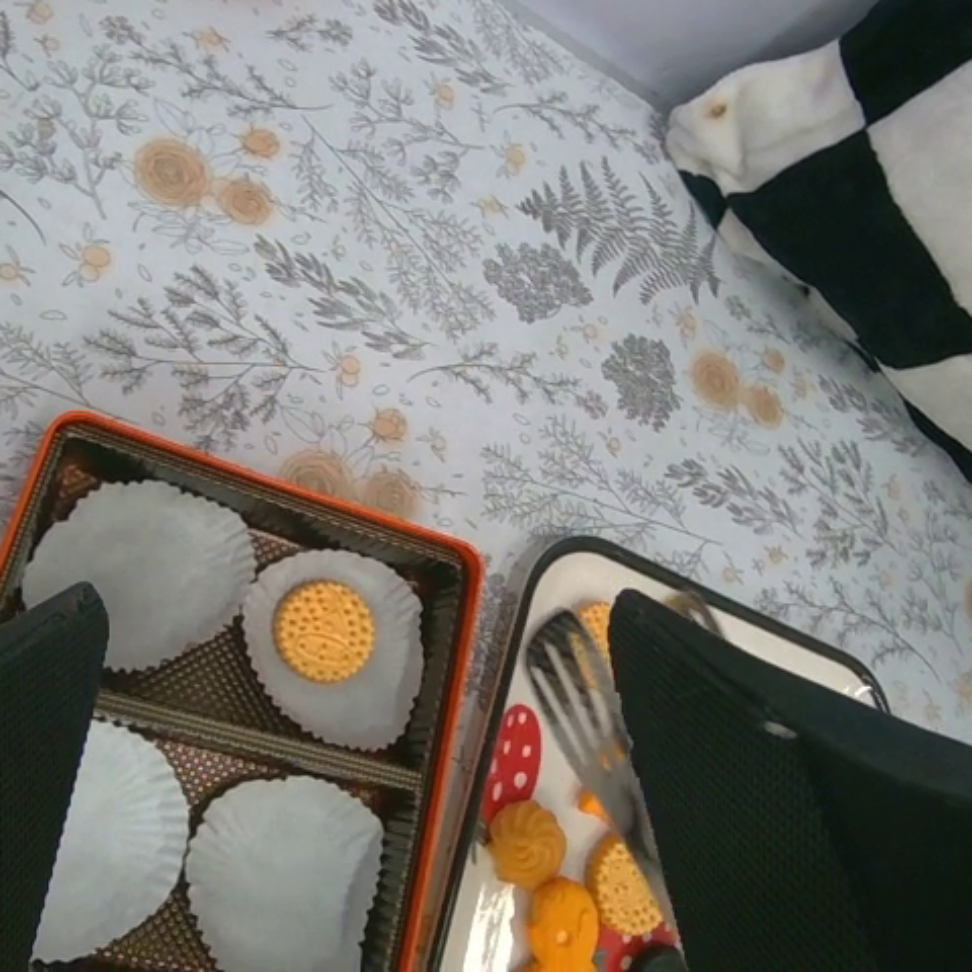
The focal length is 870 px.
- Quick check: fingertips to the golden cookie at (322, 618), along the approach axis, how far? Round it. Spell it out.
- Fourteen centimetres
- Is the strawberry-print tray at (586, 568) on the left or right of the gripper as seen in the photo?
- Right
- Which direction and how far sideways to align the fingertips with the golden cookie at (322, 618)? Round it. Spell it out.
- Left by two centimetres
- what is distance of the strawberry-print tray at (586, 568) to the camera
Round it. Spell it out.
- Forty-eight centimetres
